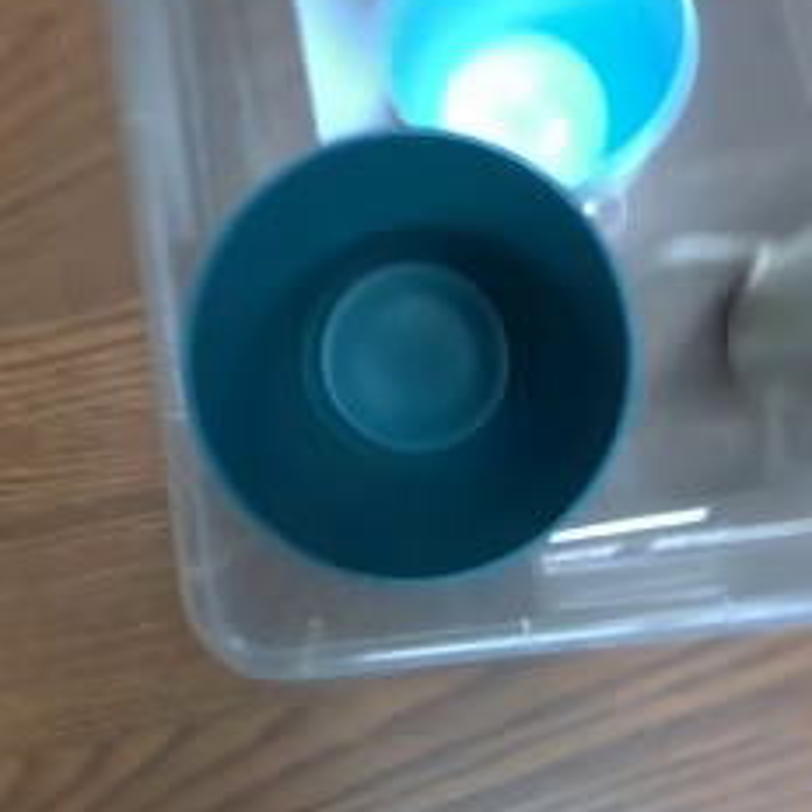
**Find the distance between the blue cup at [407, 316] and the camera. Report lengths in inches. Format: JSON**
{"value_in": 11.7}

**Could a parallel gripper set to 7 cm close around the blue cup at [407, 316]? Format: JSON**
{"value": false}

